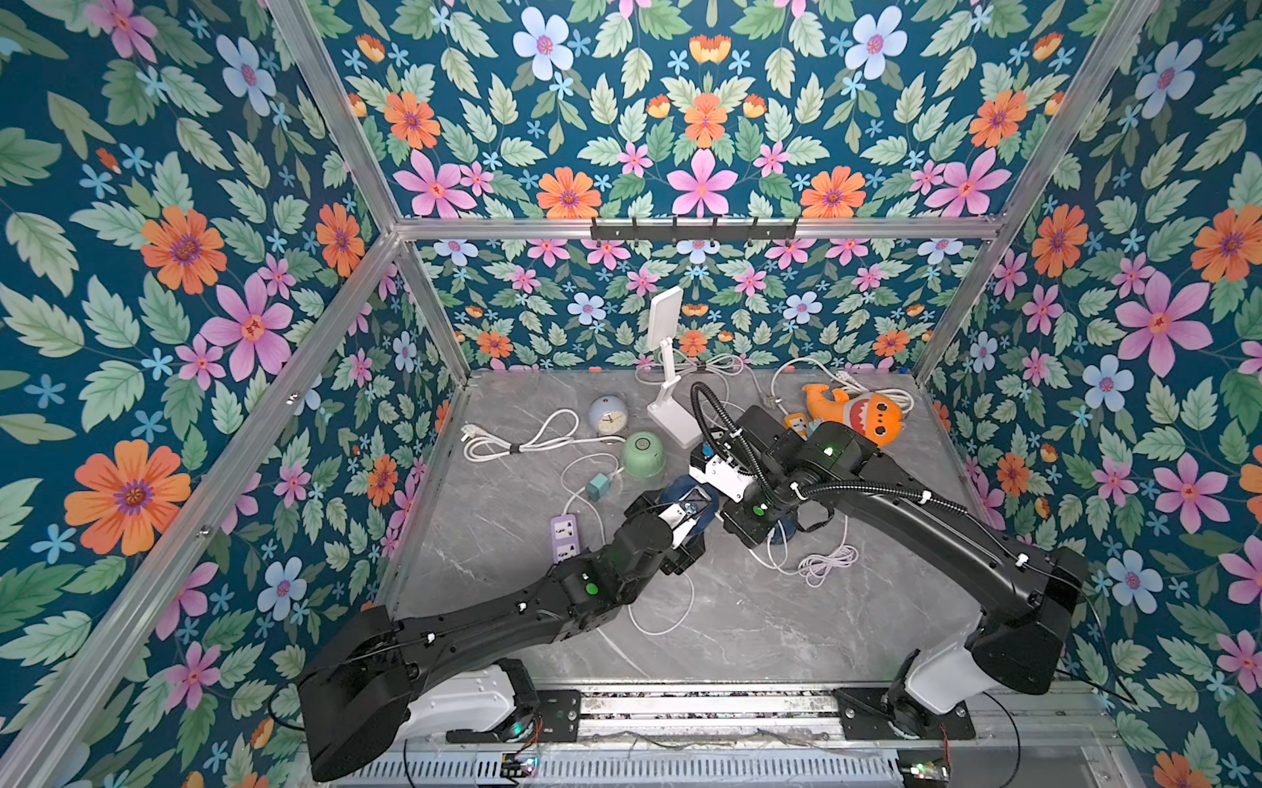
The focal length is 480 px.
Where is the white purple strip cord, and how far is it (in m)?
(559, 427), 1.115 m
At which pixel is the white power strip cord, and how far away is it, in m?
(846, 381), 1.183 m
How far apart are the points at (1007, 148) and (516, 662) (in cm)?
117.4
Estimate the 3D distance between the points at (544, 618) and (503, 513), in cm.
49.4
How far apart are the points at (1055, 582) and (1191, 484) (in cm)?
42.6
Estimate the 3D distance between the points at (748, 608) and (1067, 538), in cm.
56.6
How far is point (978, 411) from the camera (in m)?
1.059
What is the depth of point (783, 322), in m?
1.156
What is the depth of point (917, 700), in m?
0.634
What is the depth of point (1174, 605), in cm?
65.7
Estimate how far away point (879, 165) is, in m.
0.871
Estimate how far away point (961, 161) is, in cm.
87.1
